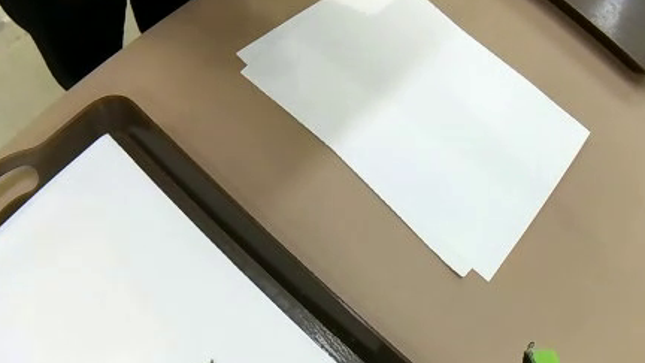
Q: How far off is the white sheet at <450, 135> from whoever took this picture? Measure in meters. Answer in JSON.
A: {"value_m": 0.503}
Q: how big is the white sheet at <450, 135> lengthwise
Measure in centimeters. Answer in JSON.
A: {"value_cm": 30.6}
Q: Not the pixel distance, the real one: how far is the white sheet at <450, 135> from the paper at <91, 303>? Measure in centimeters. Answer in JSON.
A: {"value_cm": 35.3}
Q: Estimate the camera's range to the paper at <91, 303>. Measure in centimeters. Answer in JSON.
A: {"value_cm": 39.1}
